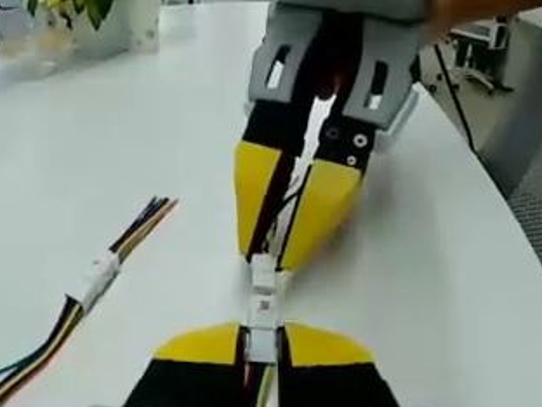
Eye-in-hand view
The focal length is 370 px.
Query: Estimate depth: the surface at [431, 174]. Measure in inches.
Result: It's about 9.8 inches away.
Query: What is the distance between the camera and the surface at [178, 98] (inches)?
Result: I'd say 15.4 inches.
Query: Give me the depth of the surface at [230, 126]. Measure in inches.
Result: 12.7 inches, roughly.
Query: Could you figure out which of the surface at [152, 112] and the surface at [264, 343] is farther away?
Result: The surface at [152, 112] is further away.
Query: Give me the depth of the surface at [47, 265]. Measure in inches.
Result: About 6.8 inches from the camera.
Query: The surface at [341, 106] is less than 10 inches from camera, true?
Result: yes
